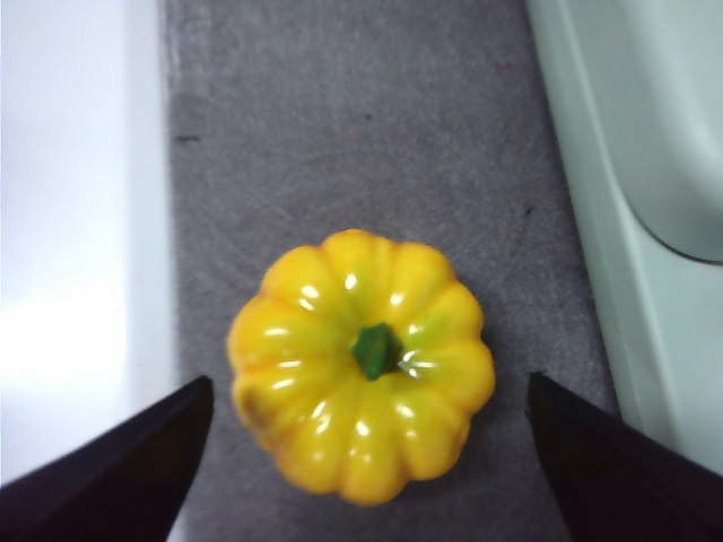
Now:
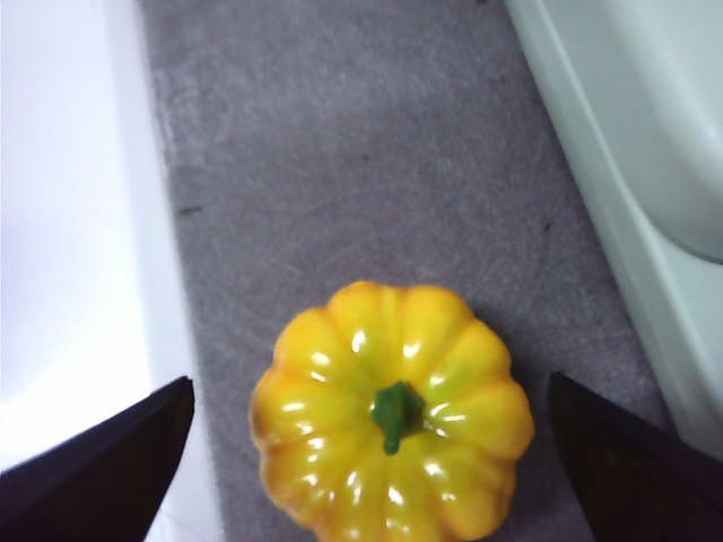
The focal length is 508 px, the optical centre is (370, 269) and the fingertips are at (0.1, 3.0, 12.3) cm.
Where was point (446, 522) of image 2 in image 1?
[405, 457]
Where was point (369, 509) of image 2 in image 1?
[336, 435]
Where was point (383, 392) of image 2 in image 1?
[366, 330]
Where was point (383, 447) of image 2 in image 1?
[363, 376]
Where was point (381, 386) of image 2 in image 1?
[365, 325]
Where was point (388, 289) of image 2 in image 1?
[382, 239]
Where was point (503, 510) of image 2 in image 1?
[455, 456]
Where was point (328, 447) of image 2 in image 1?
[305, 373]
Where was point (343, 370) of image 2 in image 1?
[332, 305]
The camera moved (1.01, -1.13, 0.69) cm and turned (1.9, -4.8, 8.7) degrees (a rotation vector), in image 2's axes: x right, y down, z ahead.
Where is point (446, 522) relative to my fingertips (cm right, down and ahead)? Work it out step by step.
In image 1: (405, 457)
Lens distortion: small
Without the rotation = (405, 457) rotated by (-1.9, 4.8, -8.7) degrees = (479, 468)
Shift in y = 468 - 522 = -54 px
Pixels from centre = 468 - 269 = 199 px
Depth = (focal length · move down - pixels from centre · move ahead) / shift = (508 · (-1.13) - 199 · 0.69) / (-54) = (-574.04 - 137.31) / (-54) = -711.35 / (-54) = 13.2 cm
Right of the camera = (x - centre x) · depth / focal length = (446 - 370) · 13.2 / 508 = 2.0 cm
Down from the camera = (y - centre y) · depth / focal length = (522 - 269) · 13.2 / 508 = 6.6 cm
Offset = (right, down, depth) - fingertips = (2.0, 6.6, 13.2) - (0.1, 3.0, 12.3) = (1.9, 3.6, 0.9) cm
Would the fingertips close on that exact spot? no
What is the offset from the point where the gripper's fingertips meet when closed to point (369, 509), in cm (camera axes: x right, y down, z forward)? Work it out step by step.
In image 1: (336, 435)
Lens distortion: small
Without the rotation = (336, 435) rotated by (-1.9, 4.8, -8.7) degrees = (405, 454)
Shift in y = 454 - 509 = -55 px
Pixels from centre = 454 - 269 = 185 px
Depth = (focal length · move down - pixels from centre · move ahead) / shift = (508 · (-1.13) - 185 · 0.69) / (-55) = (-574.04 - 127.65) / (-55) = -701.69 / (-55) = 12.8 cm
Right of the camera = (x - centre x) · depth / focal length = (369 - 370) · 12.8 / 508 = 0.0 cm
Down from the camera = (y - centre y) · depth / focal length = (509 - 269) · 12.8 / 508 = 6.0 cm
Offset = (right, down, depth) - fingertips = (0.0, 6.0, 12.8) - (0.1, 3.0, 12.3) = (-0.1, 3.0, 0.5) cm
Would the fingertips close on that exact spot? no
